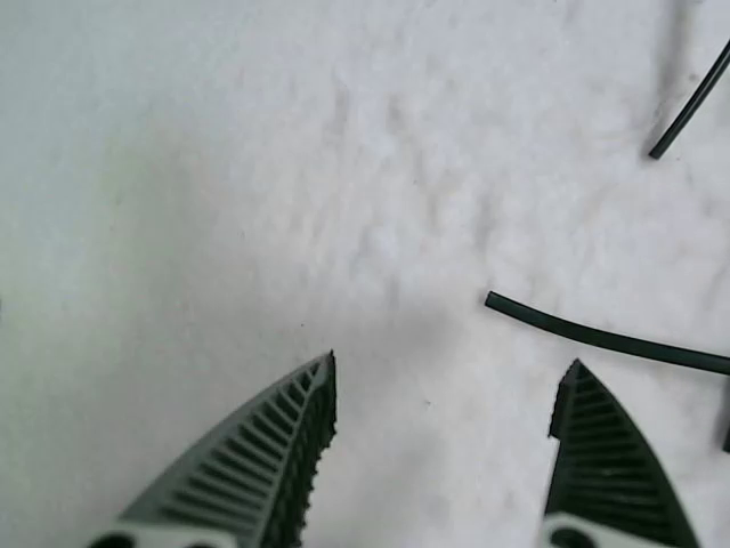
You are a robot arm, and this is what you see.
[request] is the spot at pixel 145,48 closer than 83 mm to the camera
[reply] no
[request] Along the viewing direction, how far away is the spot at pixel 238,241? Use a full sentence.
[reply] Seen from the camera, the spot at pixel 238,241 lies at a depth of 167 mm.
[request] From the camera's point of view, which is nearer: the spot at pixel 73,239 or the spot at pixel 670,394? Use a full sentence.
[reply] Of the spot at pixel 73,239 and the spot at pixel 670,394, the one in front from the camera's view is the spot at pixel 670,394.
[request] distance from camera to the spot at pixel 520,223? Use a full sentence.
[reply] Measured from the camera, the spot at pixel 520,223 is 156 mm away.
[request] Depth of the spot at pixel 668,517 from the viewer? Use a full sentence.
[reply] The camera is separated from the spot at pixel 668,517 by 78 mm.
